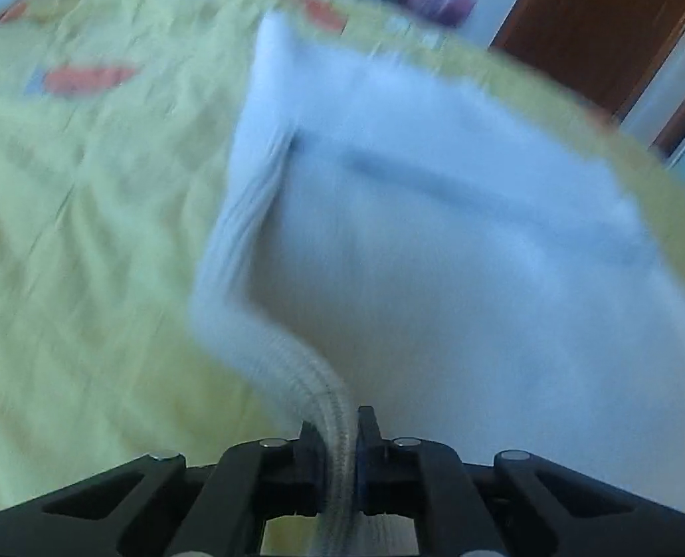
Prompt: From this vantage point, how far off is the spot at pixel (522, 358)? I need it in cm. Digits only.
Response: 27.2

Prompt: How far back is the spot at pixel (301, 206) relative to the yellow bedsheet at (32, 202), as seen by the camera? I need it in cm. Digits only.
Response: 6.4

Prompt: What distance is the white garment at (445, 228) from the camera at? I need it in cm. Digits only.
Response: 33.0

Prompt: Of the spot at pixel (190, 177) and the spot at pixel (90, 10), which one is farther from the camera?
Response: spot at pixel (90, 10)

Prompt: Compared with the spot at pixel (341, 306), is the spot at pixel (50, 279) closer to the camera?
Response: yes

Prompt: How far away does the spot at pixel (6, 133) sit from the point where this was shot? I need it in cm. Digits only.
Response: 24.5

Prompt: Could you work out the distance between the white garment at (445, 228) and the yellow bedsheet at (32, 202)? I need it in cm. Digits only.
Response: 25.6

